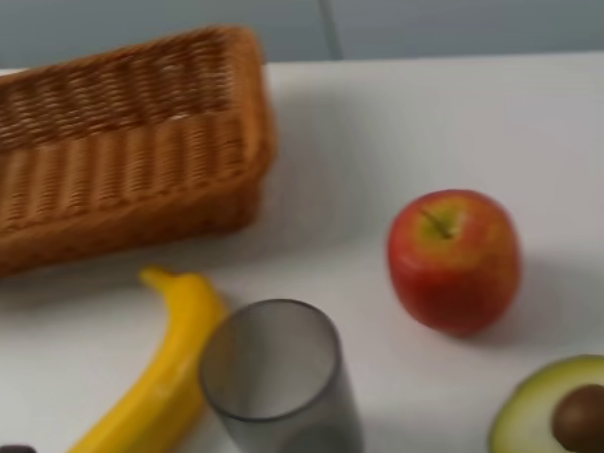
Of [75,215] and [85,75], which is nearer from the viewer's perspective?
[75,215]

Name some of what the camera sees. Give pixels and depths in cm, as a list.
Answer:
- banana [149, 404]: 45.4 cm

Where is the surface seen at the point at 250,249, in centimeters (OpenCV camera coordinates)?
(-3.7, 1.6, 57.7)

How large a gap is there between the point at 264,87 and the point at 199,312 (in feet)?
0.632

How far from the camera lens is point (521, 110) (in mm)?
623

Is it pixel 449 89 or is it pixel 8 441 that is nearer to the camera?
pixel 8 441

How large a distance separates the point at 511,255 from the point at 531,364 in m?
0.068

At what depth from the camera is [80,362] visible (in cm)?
53.7

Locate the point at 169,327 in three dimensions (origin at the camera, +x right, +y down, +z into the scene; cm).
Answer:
(-8.1, 6.2, 49.6)

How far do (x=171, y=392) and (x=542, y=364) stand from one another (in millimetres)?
213

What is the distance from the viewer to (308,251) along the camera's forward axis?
56.3cm

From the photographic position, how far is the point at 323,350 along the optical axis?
15.77 inches

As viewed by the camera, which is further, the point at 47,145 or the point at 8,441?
the point at 47,145

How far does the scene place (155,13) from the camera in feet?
2.844

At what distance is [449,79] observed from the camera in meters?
0.670

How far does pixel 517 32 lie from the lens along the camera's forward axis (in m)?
0.778

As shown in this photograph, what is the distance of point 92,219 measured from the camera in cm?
54.0
